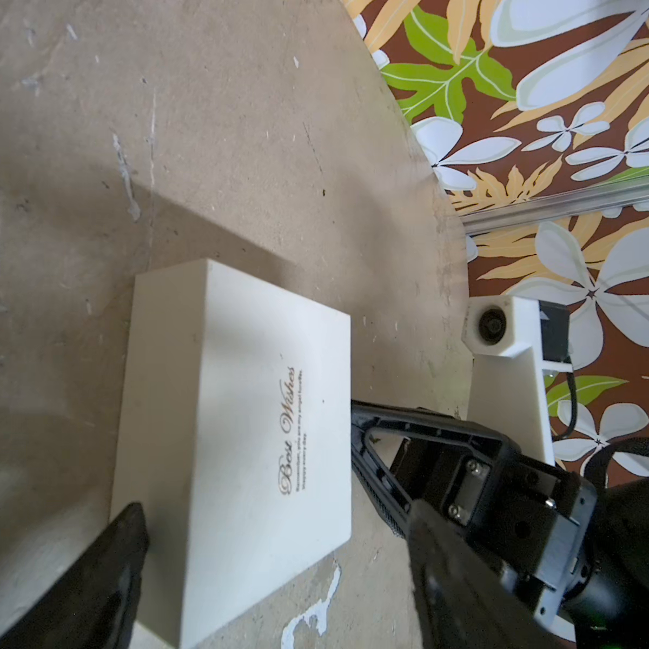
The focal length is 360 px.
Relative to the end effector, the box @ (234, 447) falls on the left.
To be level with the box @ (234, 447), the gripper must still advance 1.5 cm.
